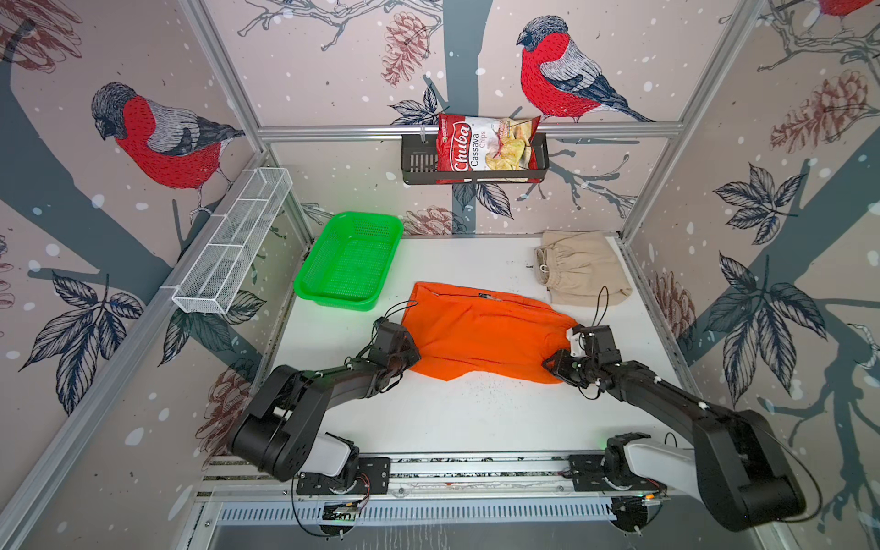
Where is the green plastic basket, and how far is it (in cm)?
(349, 266), 115.0 cm
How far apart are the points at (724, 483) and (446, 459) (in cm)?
53.9
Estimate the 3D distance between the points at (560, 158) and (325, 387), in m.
0.920
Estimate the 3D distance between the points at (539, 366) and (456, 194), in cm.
61.7
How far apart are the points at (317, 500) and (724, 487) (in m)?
0.741
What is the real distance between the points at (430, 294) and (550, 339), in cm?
37.8
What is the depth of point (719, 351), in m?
0.843
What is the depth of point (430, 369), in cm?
89.9
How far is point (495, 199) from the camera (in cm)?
116.9
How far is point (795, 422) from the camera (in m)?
0.662
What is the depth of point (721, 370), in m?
0.839
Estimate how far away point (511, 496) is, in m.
0.725
